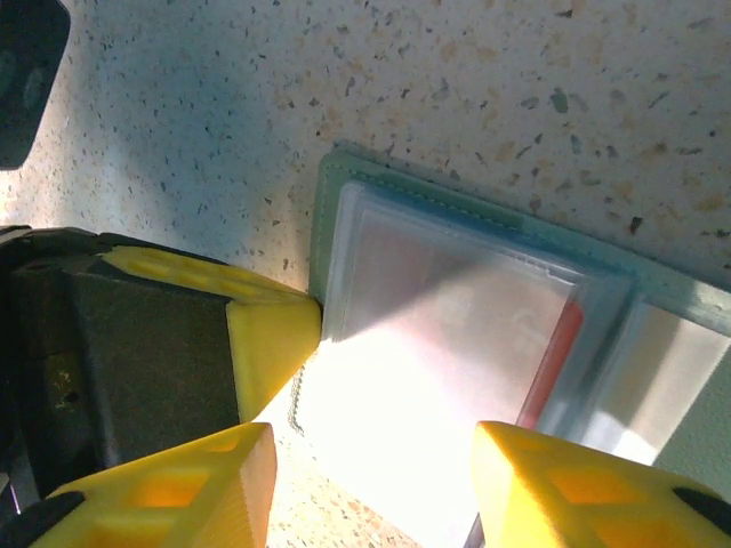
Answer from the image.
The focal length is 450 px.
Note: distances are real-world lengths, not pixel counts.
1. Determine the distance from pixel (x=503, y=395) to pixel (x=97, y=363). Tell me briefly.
The straight-line distance between pixel (x=503, y=395) and pixel (x=97, y=363) is 9.6cm.
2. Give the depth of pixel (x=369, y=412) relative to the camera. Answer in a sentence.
The distance between the camera and pixel (x=369, y=412) comes out to 14.3cm.
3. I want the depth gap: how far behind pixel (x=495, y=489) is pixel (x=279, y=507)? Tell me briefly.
With pixel (x=495, y=489) set to zero depth, pixel (x=279, y=507) sits at 12.2cm.
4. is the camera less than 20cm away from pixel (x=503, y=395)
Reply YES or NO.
YES.
